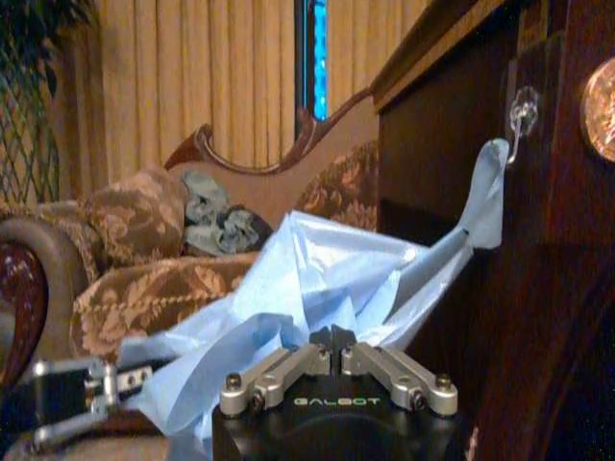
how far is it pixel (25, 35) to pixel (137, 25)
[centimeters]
76.6 centimeters
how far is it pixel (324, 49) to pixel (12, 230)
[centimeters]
208.7 centimeters
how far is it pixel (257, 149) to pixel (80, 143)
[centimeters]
135.3 centimeters
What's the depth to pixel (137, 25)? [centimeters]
230.5 centimeters
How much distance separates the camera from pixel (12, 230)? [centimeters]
92.6 centimeters
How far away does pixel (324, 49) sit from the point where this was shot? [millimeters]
2414 millimeters
